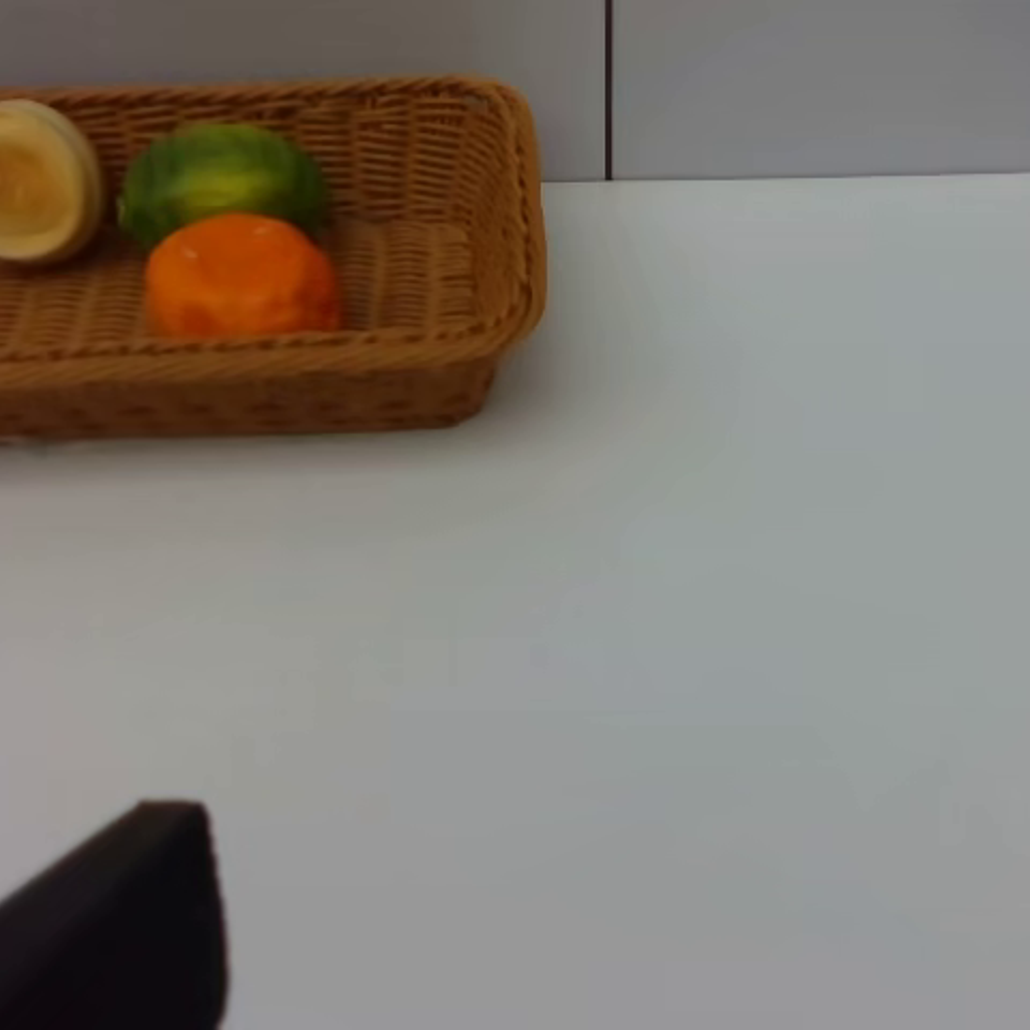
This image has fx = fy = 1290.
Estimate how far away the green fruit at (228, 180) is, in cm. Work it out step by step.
Physical size: about 8.2 cm
Edges: (122, 190), (321, 172)
Size in the image = sqrt((321 - 122)^2 + (190 - 172)^2) = 200 px
Depth = focal length * physical size / size in the image = 1290 * 8.2 / 200 = 52.9 cm
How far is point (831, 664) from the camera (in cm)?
46.3
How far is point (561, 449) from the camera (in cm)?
53.8
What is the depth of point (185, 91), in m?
0.58
